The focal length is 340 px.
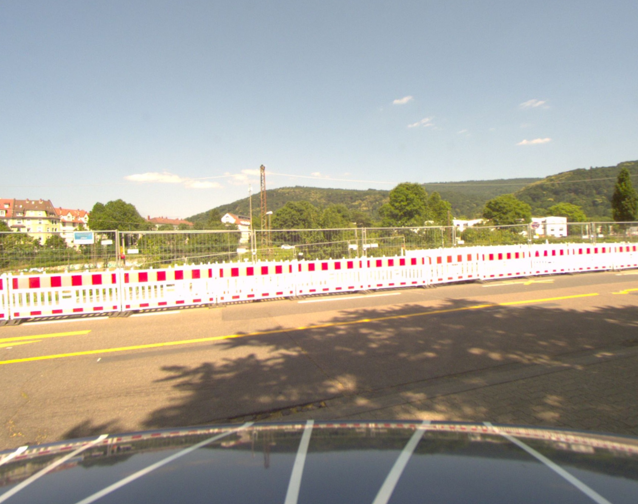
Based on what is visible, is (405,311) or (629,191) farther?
(629,191)

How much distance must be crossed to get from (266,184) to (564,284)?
97.2ft

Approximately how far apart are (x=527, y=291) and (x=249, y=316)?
8111 millimetres

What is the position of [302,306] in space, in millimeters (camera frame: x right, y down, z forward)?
(-461, 1425, 9034)

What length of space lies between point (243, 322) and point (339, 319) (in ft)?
7.05

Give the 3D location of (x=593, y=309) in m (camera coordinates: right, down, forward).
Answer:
(6.14, 1.29, 7.88)

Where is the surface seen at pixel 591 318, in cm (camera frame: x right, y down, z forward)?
(555, 135, 720)

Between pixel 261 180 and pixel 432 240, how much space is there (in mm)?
18506

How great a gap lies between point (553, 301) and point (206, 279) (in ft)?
28.7

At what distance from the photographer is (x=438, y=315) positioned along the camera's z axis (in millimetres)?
7683

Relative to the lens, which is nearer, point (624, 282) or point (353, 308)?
point (353, 308)

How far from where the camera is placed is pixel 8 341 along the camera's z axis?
666cm

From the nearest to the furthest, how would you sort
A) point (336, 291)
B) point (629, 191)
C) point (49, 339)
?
point (49, 339)
point (336, 291)
point (629, 191)

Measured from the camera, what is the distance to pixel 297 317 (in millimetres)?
7889

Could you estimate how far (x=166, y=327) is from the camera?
7.57 metres

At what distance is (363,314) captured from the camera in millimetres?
7942

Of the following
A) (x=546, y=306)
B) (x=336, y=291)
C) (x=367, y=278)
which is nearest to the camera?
(x=546, y=306)

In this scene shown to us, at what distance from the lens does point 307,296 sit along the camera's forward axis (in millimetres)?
9719

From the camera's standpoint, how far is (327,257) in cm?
2649

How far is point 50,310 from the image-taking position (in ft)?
31.0

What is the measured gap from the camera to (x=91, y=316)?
7.63 metres

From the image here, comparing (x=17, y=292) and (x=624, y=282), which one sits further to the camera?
(x=624, y=282)

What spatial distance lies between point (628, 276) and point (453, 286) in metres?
6.66
